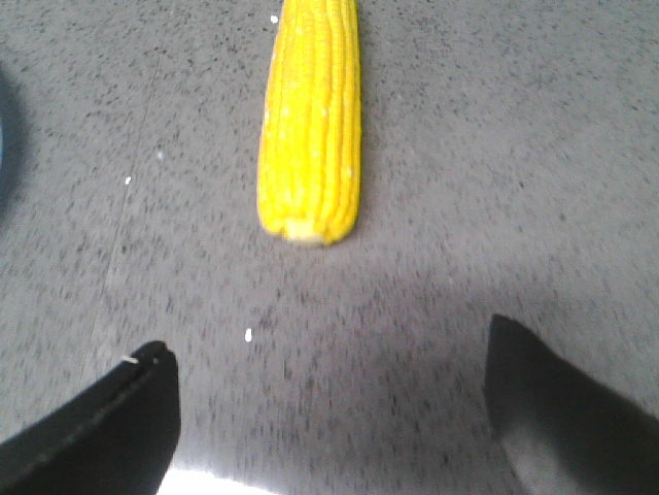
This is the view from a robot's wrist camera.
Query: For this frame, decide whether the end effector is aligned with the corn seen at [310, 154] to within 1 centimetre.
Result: no
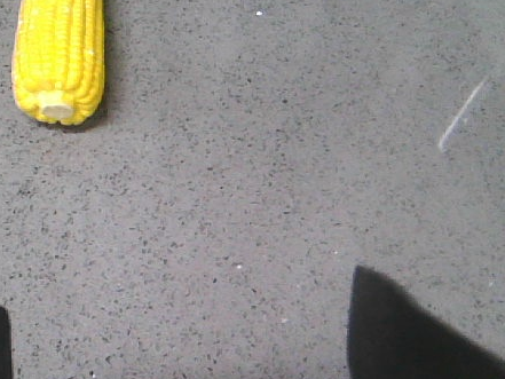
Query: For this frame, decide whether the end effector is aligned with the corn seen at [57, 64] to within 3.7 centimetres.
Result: no
